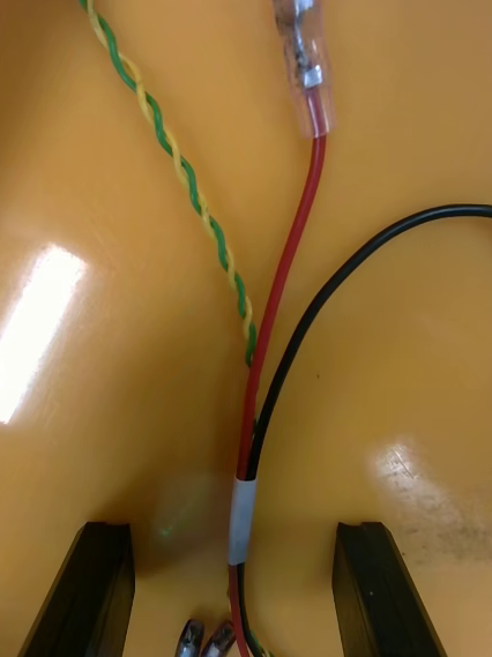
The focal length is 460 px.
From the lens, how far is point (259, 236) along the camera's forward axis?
7.4 cm

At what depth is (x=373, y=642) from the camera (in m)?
0.076

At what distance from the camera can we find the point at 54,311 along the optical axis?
0.079 meters

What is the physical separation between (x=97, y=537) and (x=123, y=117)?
81mm

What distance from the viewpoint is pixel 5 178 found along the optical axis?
0.070 metres

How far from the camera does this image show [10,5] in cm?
6.1

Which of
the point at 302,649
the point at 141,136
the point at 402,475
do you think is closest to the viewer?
the point at 141,136

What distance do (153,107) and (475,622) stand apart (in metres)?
0.131

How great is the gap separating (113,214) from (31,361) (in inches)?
1.27

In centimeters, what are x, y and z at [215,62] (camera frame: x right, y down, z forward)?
(-0.4, -3.8, 6.4)

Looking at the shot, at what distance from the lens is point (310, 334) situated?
81 millimetres

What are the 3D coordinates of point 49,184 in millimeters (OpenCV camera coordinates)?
(-31, -23, 71)

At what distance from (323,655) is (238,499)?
5.7 cm

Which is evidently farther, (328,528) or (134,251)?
(328,528)

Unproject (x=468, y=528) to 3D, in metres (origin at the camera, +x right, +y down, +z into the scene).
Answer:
(0.047, 0.043, 0.099)

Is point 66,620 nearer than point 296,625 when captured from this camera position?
Yes

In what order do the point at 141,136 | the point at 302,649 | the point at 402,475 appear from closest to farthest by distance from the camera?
the point at 141,136 < the point at 402,475 < the point at 302,649

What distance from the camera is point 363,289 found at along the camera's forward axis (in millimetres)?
78

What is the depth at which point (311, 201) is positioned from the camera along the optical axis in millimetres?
71

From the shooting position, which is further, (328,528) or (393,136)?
(328,528)

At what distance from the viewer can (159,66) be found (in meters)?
0.064

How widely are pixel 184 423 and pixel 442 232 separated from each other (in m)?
0.057

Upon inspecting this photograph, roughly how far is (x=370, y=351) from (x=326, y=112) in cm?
4.1
